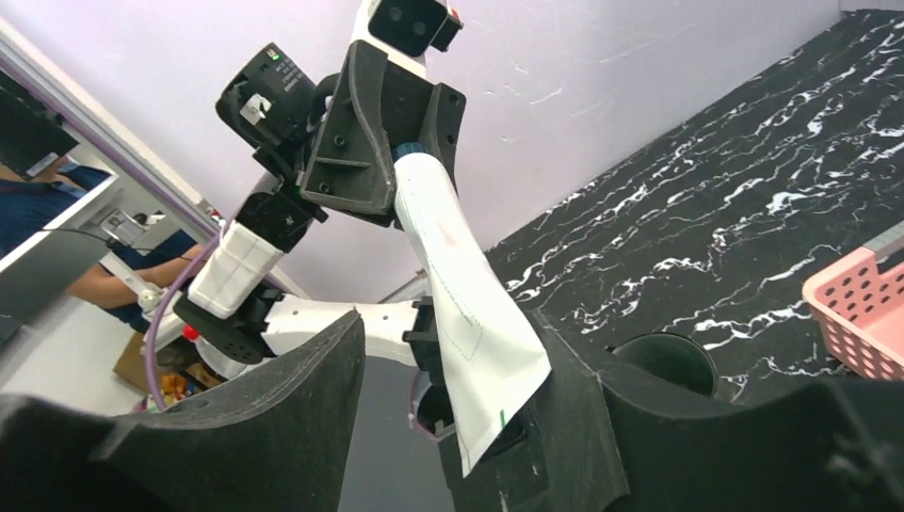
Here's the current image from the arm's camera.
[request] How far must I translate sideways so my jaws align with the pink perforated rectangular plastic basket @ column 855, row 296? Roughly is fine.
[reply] 35 centimeters to the right.
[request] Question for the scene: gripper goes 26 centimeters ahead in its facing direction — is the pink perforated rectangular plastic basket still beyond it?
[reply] No.
